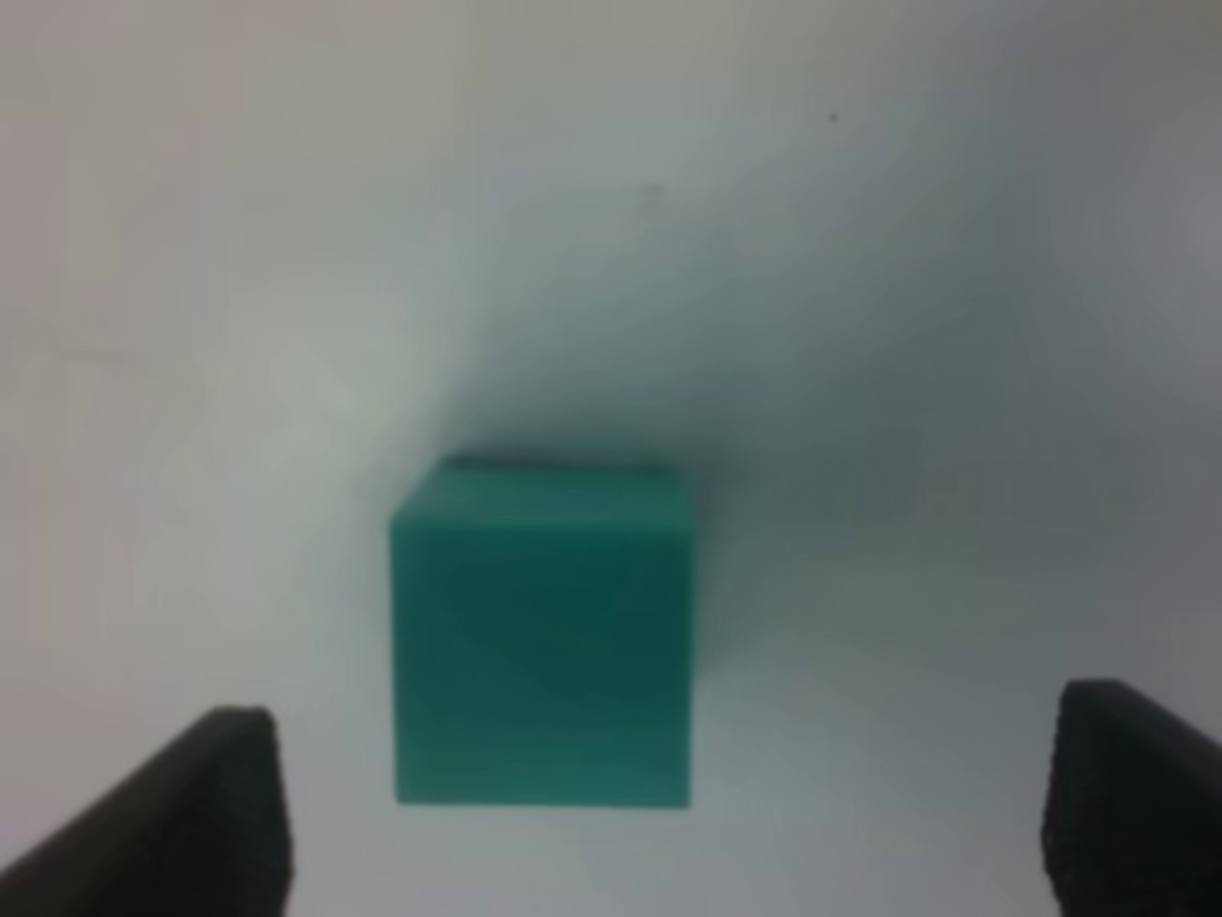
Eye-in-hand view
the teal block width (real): 3.9 centimeters
